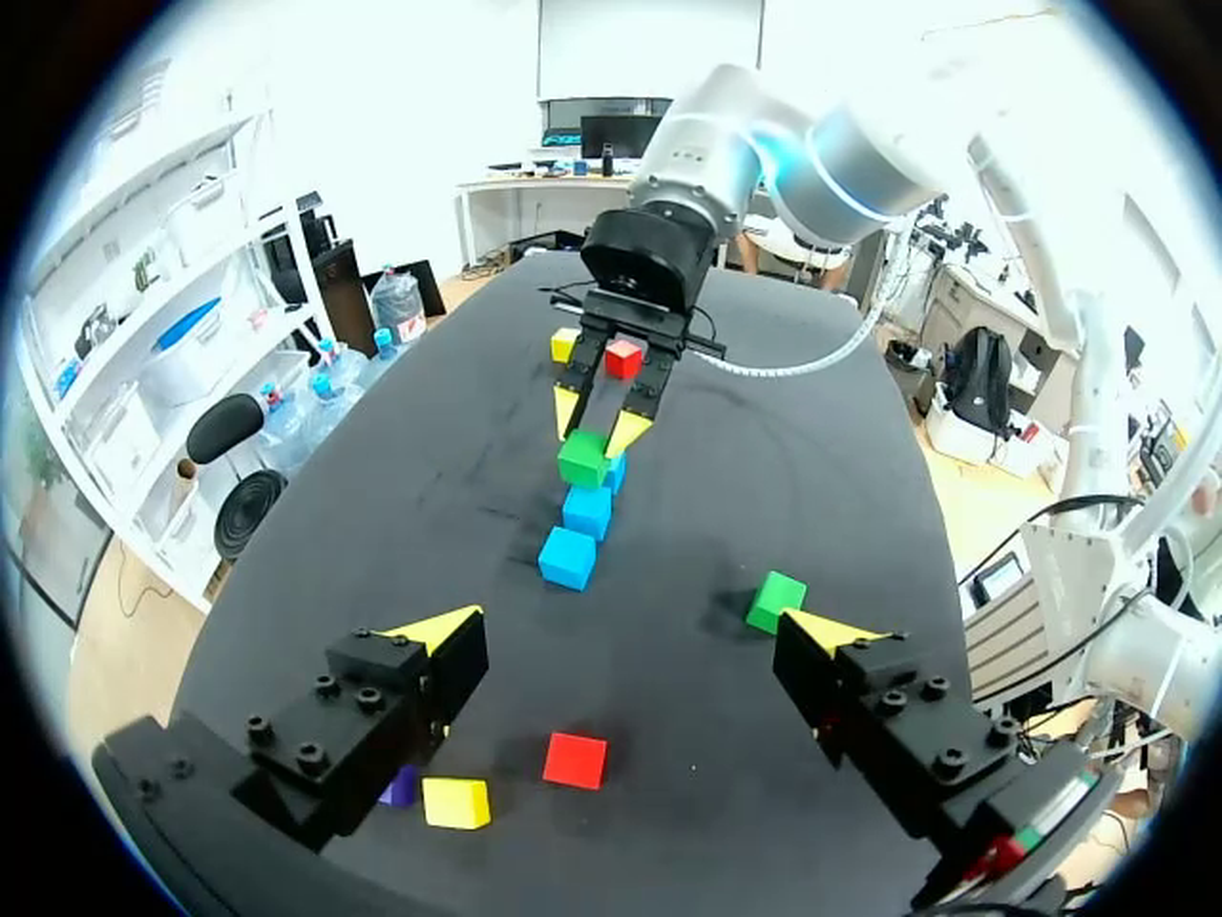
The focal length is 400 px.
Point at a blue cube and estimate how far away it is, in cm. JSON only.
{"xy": [566, 558], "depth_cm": 25.9}
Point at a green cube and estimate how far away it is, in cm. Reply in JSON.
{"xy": [783, 593], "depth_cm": 24.5}
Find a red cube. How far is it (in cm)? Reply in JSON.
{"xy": [575, 759], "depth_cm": 17.3}
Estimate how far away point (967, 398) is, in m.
1.297
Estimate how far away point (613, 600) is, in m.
0.272
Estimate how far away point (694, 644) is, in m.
0.251
